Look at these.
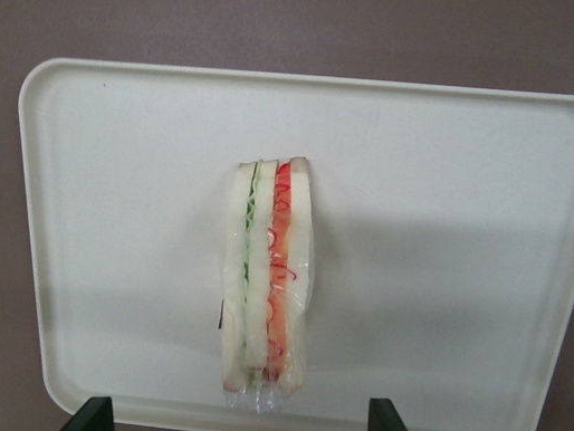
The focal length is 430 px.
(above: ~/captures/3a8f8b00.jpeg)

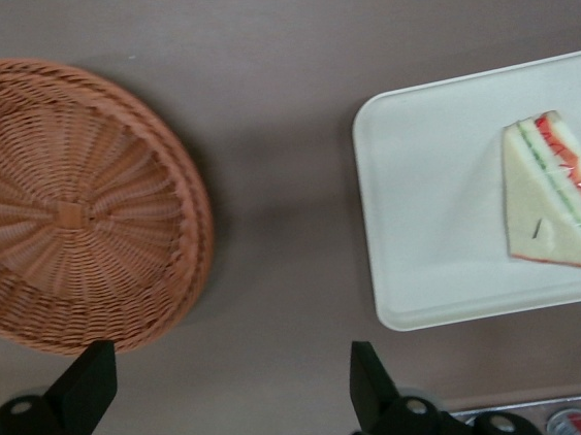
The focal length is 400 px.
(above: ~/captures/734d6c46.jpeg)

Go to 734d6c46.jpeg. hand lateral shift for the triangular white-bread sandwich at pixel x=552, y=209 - 26.7 centimeters right
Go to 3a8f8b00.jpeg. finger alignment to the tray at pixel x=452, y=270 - 13.3 centimeters right; 2.6 centimeters up
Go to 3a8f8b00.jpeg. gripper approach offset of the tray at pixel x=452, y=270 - 13.7 centimeters
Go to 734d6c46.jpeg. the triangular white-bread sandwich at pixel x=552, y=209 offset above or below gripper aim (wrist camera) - 2.8 centimeters up
